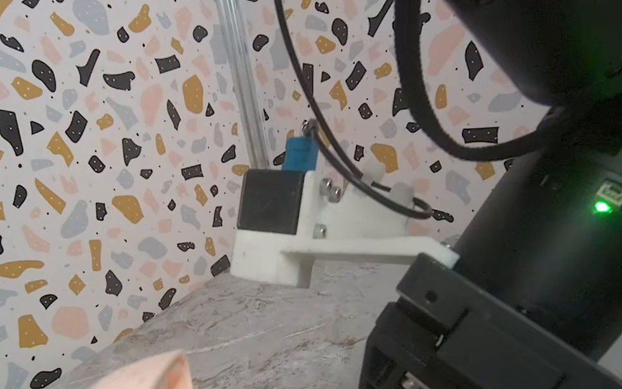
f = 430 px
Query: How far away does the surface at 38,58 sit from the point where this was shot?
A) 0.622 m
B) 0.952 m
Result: A
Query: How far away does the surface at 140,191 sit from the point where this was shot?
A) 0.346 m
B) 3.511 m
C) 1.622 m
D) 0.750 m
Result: D
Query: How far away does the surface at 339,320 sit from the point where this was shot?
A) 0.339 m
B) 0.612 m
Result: B
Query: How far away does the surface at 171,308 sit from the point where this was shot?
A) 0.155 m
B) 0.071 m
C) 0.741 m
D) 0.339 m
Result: C
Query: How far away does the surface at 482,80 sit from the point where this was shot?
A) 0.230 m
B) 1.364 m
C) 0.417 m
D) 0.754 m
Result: D
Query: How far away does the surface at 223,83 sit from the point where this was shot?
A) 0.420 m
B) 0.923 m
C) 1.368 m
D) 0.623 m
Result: B
